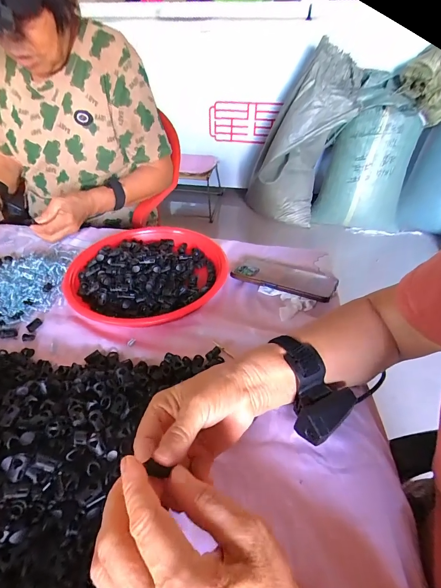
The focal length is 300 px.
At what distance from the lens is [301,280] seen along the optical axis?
485 mm

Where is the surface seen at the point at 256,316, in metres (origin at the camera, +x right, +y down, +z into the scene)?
(0.053, 0.033, 0.444)

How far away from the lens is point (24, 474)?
0.833 ft

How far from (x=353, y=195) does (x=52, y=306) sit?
143.4 centimetres

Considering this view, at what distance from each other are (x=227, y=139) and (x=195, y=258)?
156.4cm

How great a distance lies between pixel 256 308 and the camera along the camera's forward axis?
0.46 meters

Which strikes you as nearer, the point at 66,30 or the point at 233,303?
the point at 233,303

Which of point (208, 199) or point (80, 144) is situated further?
point (208, 199)

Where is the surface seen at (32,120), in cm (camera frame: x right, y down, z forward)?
(-41.4, -38.1, 66.7)

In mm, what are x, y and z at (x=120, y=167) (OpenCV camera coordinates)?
(-242, -305, 734)

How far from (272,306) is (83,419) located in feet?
0.95

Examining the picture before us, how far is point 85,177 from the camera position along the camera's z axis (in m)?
0.71

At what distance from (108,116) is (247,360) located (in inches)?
24.40

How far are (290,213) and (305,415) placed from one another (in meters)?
1.46

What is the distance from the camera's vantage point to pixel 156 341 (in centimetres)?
40.8

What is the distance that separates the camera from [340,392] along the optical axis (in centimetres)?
31.6

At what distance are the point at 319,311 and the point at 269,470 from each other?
0.25m

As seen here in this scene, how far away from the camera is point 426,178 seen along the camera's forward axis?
4.896ft

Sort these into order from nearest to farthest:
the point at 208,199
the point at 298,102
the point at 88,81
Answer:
the point at 88,81 → the point at 298,102 → the point at 208,199

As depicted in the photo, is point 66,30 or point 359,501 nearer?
point 359,501

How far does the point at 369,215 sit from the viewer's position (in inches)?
60.20

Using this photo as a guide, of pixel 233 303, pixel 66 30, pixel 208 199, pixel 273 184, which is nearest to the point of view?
pixel 233 303

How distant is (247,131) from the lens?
1762mm
